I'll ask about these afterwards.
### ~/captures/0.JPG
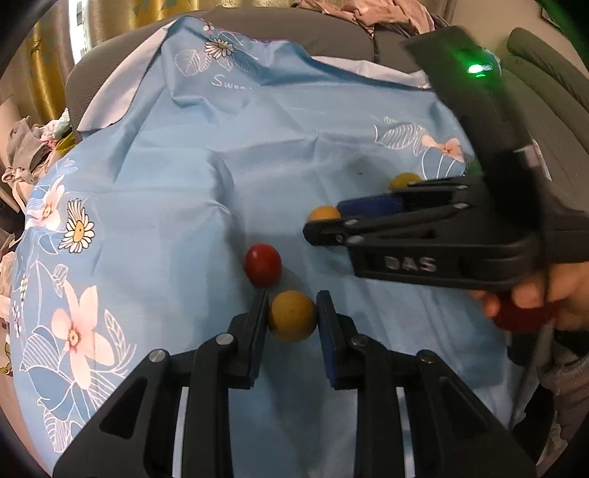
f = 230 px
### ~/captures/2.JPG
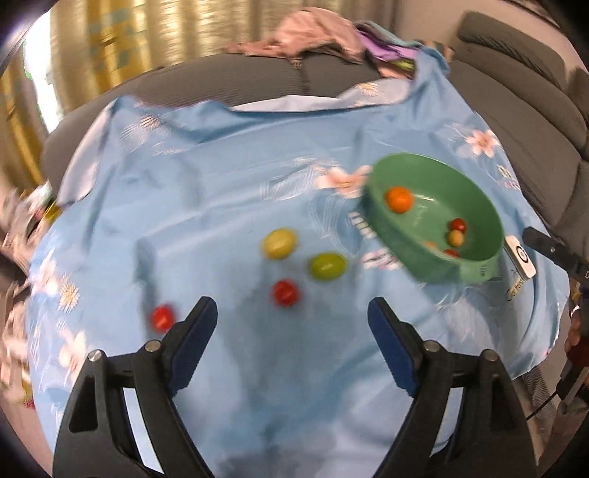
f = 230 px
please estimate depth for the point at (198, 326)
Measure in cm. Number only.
8.5
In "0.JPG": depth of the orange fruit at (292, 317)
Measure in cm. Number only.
10.3
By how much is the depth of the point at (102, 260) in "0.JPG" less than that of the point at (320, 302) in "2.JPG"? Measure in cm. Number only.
9.4
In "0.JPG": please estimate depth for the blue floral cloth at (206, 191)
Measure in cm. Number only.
15.8
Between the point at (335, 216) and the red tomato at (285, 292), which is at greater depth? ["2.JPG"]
point at (335, 216)
